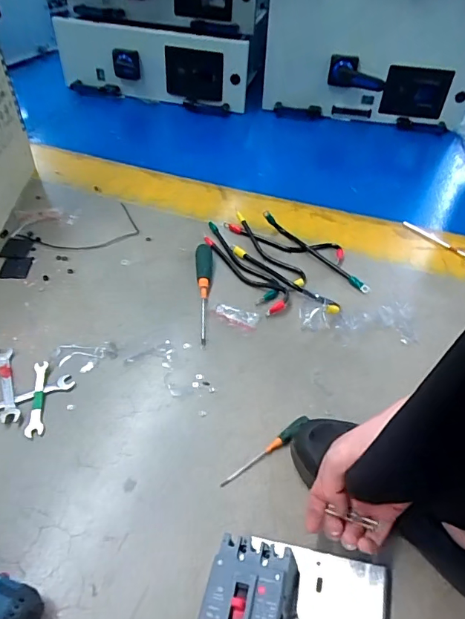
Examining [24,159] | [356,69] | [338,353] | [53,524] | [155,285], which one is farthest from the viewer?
[356,69]

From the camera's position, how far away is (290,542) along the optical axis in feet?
1.642

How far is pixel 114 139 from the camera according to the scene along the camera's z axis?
130.7 centimetres

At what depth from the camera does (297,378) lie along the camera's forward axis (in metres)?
0.661

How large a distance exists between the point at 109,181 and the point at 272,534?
83.0 centimetres

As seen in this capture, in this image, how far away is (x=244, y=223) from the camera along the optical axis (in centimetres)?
89.5

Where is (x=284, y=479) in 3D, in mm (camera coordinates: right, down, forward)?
(66, 218, 558)

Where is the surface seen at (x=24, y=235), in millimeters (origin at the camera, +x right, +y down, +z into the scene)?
(-417, -148, 874)

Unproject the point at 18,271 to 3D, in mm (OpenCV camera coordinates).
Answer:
(-397, -71, 810)

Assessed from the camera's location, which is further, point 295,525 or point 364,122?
point 364,122

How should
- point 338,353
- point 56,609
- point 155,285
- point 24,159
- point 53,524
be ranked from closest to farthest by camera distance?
point 56,609
point 53,524
point 338,353
point 155,285
point 24,159

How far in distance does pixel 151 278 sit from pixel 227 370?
0.252 m

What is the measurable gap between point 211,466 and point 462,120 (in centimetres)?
117.8

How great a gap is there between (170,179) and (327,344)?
0.569m

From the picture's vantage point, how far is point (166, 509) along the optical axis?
21.02 inches

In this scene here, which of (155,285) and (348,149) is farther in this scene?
(348,149)

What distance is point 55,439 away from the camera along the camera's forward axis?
58.7cm

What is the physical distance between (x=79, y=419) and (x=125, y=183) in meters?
0.604

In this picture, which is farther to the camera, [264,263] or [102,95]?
[102,95]

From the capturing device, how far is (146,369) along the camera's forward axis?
67.0 cm

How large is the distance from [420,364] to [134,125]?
1.082 metres

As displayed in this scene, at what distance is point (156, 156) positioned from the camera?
1.321 meters

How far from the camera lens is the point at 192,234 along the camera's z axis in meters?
0.891
